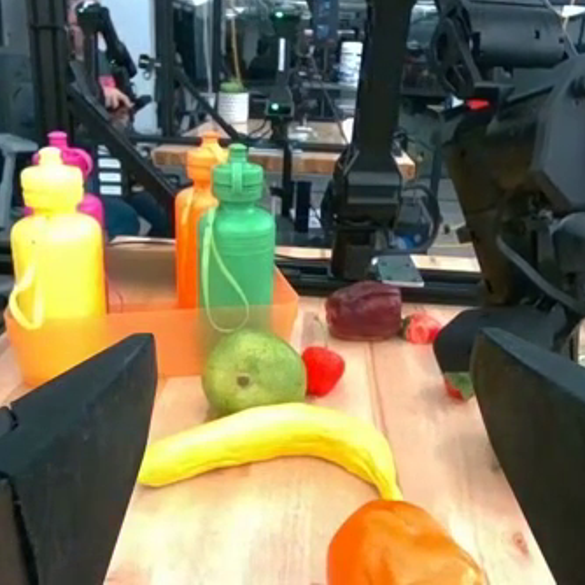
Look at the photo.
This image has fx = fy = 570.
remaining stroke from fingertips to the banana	23.3 centimetres.
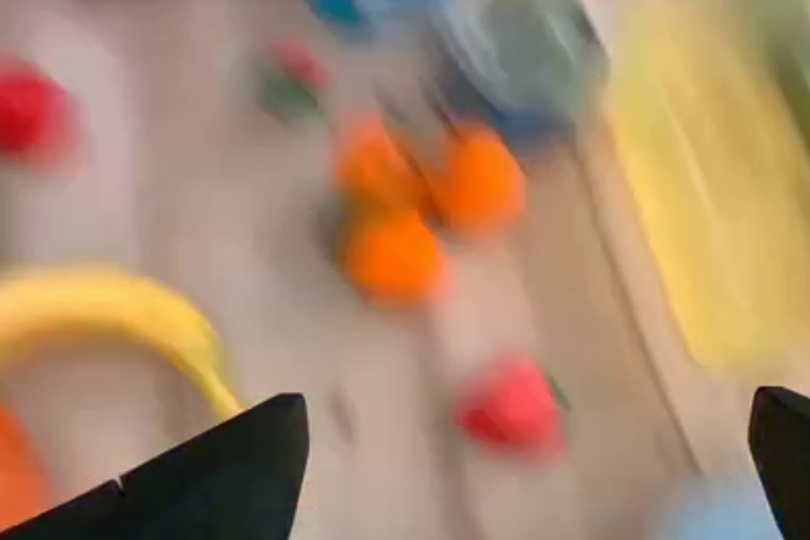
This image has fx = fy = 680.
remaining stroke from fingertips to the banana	14.7 centimetres.
